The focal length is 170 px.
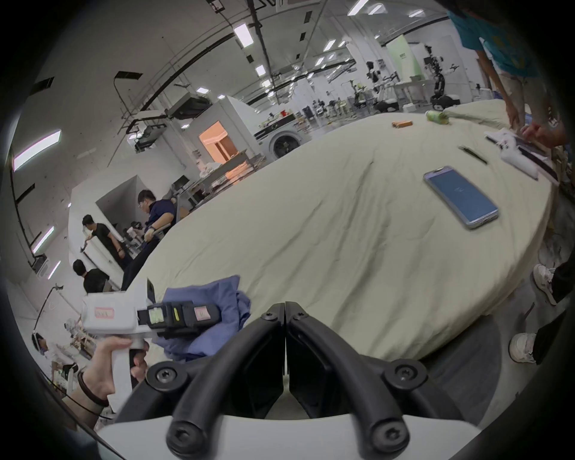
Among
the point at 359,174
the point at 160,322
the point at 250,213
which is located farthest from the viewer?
the point at 250,213

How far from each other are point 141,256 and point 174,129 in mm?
6577

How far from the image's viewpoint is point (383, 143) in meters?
0.464

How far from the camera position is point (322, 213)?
341 millimetres

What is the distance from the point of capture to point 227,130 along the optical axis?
5911mm

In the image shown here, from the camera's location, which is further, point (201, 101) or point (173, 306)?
point (201, 101)

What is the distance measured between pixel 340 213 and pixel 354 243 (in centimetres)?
8.7

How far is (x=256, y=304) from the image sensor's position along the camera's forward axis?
247 millimetres

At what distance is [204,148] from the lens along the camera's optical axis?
20.397 ft

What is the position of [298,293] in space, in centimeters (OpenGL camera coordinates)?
(1.5, -8.7, -22.8)

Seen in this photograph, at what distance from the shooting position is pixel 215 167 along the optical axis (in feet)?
7.370

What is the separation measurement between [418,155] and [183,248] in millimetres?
907

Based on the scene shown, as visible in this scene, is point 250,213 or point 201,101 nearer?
point 250,213

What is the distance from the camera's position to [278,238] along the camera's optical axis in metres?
0.352

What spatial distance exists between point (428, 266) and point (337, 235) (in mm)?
149

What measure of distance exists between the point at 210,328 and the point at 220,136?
7.694 m

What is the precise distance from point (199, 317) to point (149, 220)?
6.176ft

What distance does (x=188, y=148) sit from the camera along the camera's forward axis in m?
5.658

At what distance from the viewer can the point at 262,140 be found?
1968mm

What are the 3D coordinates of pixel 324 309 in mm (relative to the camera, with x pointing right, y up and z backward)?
(45, -96, -190)

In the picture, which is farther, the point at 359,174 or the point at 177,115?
the point at 177,115

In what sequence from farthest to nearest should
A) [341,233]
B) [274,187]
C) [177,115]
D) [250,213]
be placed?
[177,115]
[274,187]
[250,213]
[341,233]

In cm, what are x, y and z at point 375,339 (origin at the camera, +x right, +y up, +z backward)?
(8.8, -10.9, -13.3)
